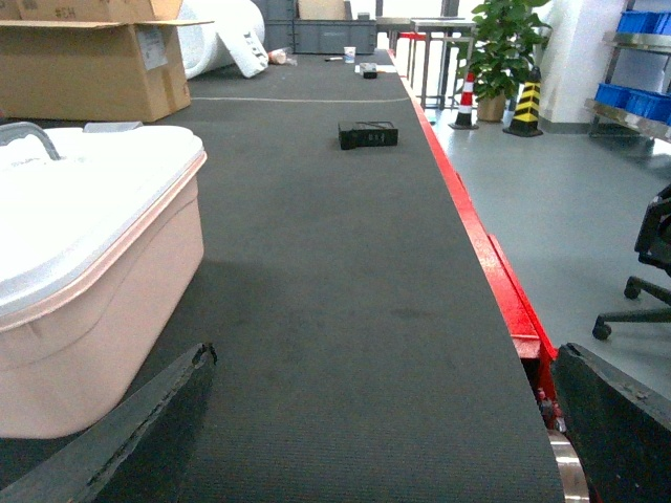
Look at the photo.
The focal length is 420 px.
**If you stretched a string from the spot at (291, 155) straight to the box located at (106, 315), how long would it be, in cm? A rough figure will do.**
69

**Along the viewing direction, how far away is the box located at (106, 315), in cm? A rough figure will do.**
30

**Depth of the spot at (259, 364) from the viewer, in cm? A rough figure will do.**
39

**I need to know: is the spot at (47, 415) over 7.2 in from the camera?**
Yes

